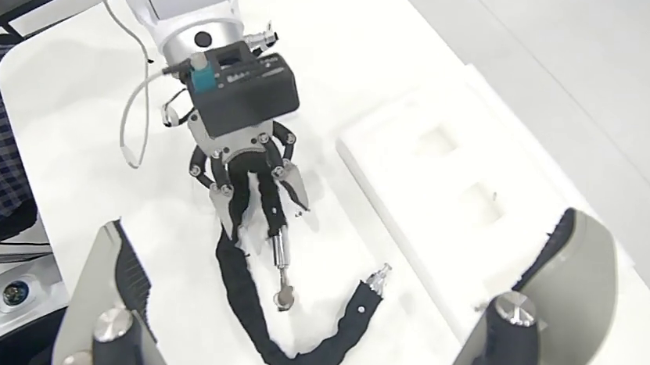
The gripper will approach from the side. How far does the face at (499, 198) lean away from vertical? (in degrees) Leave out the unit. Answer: 88
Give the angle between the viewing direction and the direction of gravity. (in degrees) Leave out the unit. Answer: 20
